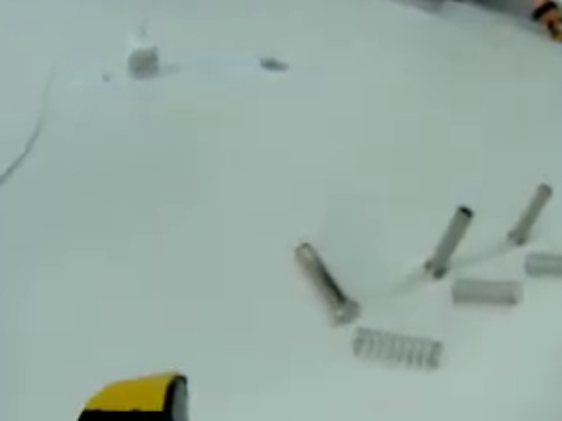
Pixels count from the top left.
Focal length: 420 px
Question: Which is the more faraway one, the spot at [89, 247] or the spot at [232, 183]?
Answer: the spot at [232, 183]

Question: Using depth, how far is the spot at [396, 261] from the spot at [232, 183]?
Answer: about 13.8 cm

Question: Distance of the spot at [235, 322] from the lens?
Answer: about 23.4 cm

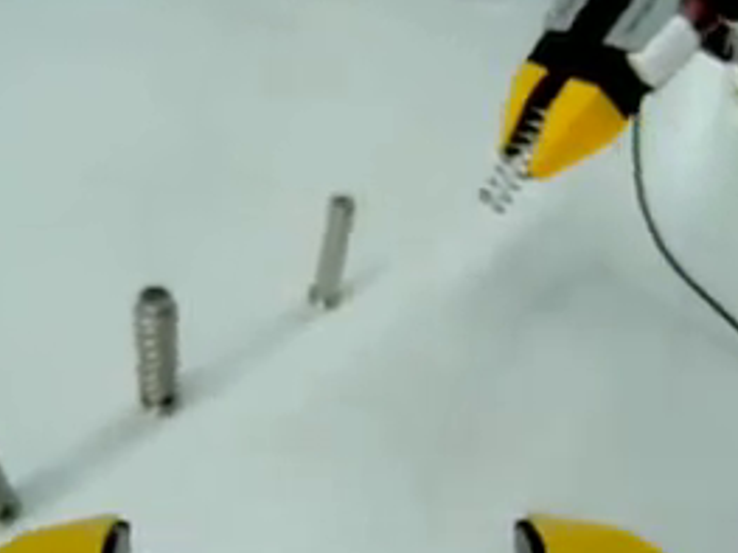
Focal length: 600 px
Question: Which is the more faraway one, the spot at [209, 312] or the spot at [158, 293]?
Answer: the spot at [209, 312]

Question: Using depth, how far is the spot at [102, 37] from the spot at [461, 270]?
Answer: about 44.2 cm

Question: Distance of the spot at [652, 7] from the lens?
Answer: about 21.3 cm

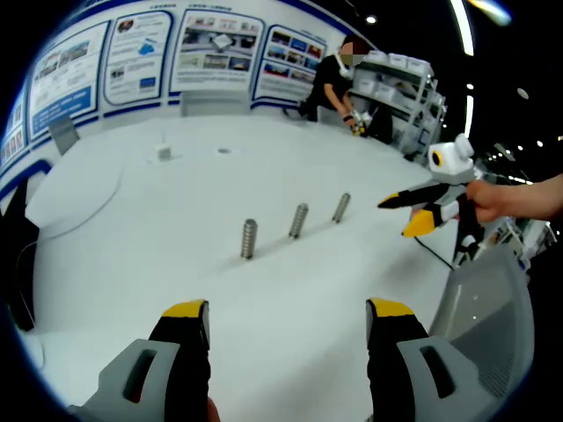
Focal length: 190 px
Question: Which is the more faraway one, the spot at [201, 187] or the spot at [405, 177]?
Answer: the spot at [405, 177]

Question: Using depth, how far is the spot at [298, 318] from the spot at [405, 177]?
Answer: about 84.6 cm

Question: Distance of the spot at [298, 318] from the lens?
Answer: about 17.6 cm

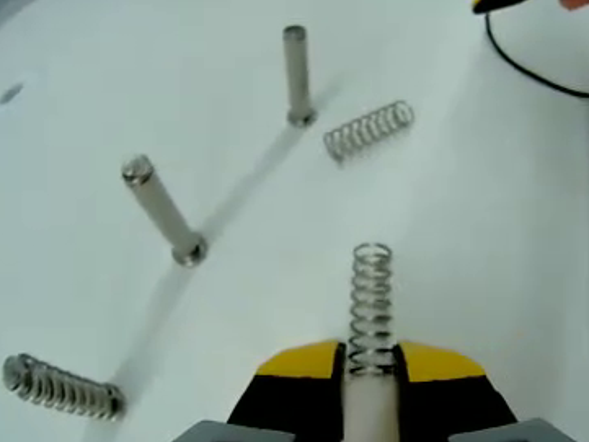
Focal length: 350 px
Question: Which is the more faraway one, the spot at [131, 387] or the spot at [535, 165]?
Answer: the spot at [535, 165]

Question: Using depth, how far is the spot at [118, 172] from the spot at [175, 344]?
Answer: about 11.0 cm

Question: Distance of the spot at [118, 172] from the lens?
Answer: about 18.6 cm

